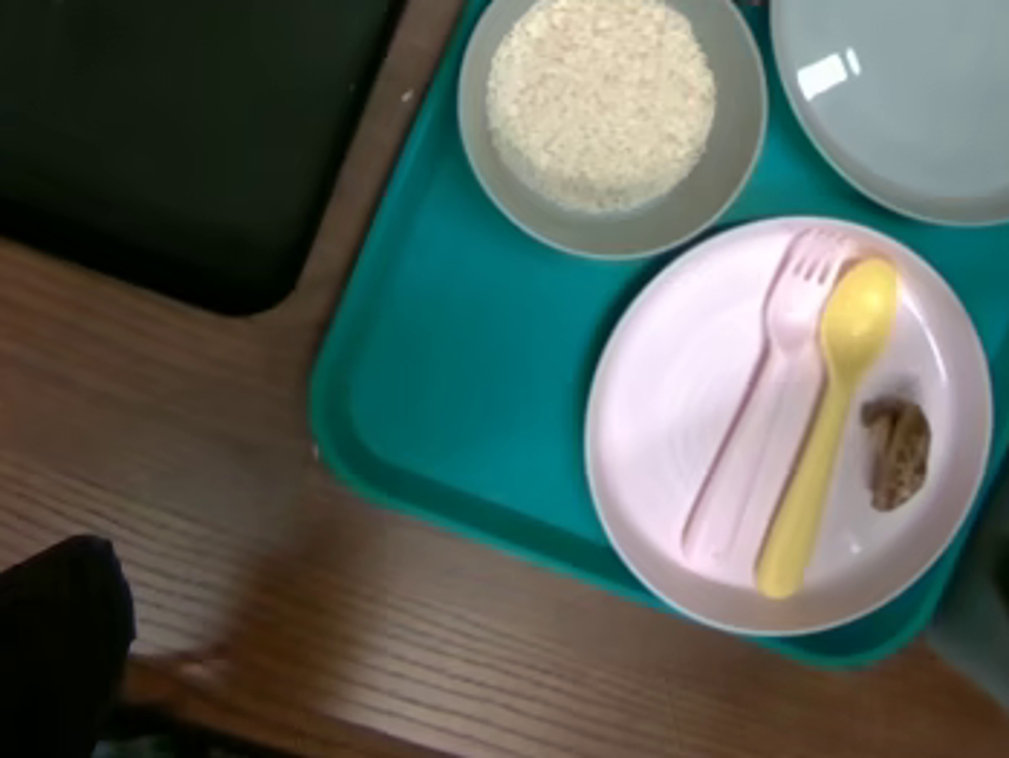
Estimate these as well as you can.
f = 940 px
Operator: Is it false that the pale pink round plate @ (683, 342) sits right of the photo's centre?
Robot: no
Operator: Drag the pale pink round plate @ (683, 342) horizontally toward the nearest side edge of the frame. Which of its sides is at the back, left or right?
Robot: left
